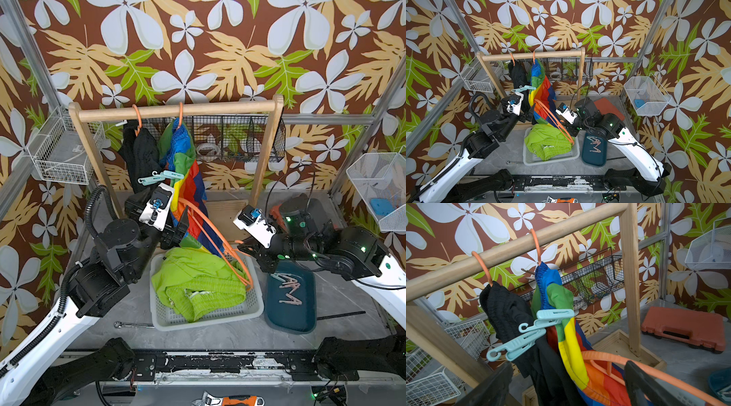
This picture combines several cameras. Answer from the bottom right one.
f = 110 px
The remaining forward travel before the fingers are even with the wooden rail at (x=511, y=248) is 183 mm.
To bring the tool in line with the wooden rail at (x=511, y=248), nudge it left.
